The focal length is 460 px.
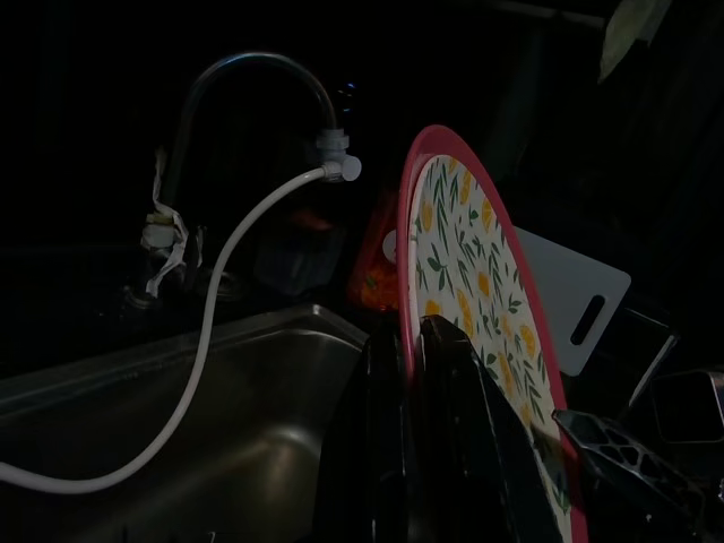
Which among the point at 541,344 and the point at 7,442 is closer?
the point at 541,344

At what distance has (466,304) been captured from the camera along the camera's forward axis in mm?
178

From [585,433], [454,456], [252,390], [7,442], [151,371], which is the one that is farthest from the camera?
[252,390]

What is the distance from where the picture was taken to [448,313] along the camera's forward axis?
16.0 cm

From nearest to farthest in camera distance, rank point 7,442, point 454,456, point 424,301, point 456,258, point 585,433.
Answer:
1. point 454,456
2. point 424,301
3. point 456,258
4. point 585,433
5. point 7,442

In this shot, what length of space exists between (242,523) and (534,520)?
584 millimetres

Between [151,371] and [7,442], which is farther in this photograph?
[151,371]

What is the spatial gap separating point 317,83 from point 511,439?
0.462m

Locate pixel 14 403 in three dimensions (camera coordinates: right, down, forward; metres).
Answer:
(-0.279, 0.107, 0.359)

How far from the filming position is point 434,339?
0.310ft

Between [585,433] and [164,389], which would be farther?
[164,389]

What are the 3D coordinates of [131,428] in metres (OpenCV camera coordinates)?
(-0.238, 0.162, 0.460)

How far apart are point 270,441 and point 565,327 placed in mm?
508

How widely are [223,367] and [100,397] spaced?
0.149m

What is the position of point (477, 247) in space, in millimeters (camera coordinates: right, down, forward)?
(49, -10, 203)

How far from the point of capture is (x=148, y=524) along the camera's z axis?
1.608ft

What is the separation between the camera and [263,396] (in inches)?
24.94

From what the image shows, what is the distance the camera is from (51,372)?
0.387m

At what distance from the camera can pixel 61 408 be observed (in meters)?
0.391

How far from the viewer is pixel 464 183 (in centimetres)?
20.0

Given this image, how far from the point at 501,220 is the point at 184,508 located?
1.653 ft

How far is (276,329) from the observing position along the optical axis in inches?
24.70

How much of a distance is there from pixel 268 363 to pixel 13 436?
0.987ft
